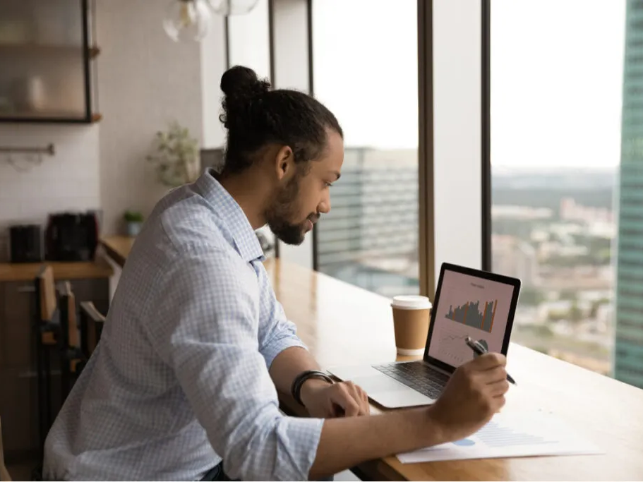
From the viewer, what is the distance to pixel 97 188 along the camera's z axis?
459cm

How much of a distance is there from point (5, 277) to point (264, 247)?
51.8 inches

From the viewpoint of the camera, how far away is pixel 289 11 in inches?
166

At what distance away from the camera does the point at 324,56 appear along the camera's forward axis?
4.18 meters

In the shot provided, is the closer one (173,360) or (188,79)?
(173,360)

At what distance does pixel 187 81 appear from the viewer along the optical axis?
4844 mm

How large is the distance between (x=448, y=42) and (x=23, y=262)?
2841 mm

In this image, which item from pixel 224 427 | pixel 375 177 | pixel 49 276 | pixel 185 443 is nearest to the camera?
pixel 224 427

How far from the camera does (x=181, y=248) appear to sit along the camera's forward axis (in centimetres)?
115

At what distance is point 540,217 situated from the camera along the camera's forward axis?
9.07 feet

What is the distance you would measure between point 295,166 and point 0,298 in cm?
284

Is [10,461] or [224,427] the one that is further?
[10,461]

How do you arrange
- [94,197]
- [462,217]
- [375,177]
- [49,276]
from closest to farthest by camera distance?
[462,217] < [49,276] < [375,177] < [94,197]

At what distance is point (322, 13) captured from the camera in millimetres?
4156

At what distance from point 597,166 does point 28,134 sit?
3227 millimetres

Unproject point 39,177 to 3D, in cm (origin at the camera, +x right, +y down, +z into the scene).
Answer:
(-167, -38, 442)

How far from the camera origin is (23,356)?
3.76 meters

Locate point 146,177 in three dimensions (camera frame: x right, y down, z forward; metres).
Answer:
(-1.11, -0.40, 4.76)

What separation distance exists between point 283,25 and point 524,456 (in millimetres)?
3510

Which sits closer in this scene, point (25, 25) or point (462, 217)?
point (462, 217)

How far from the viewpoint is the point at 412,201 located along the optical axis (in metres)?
3.42

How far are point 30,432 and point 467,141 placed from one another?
267 centimetres

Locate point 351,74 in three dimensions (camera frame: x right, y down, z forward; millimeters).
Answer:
(153, -860, 3853)
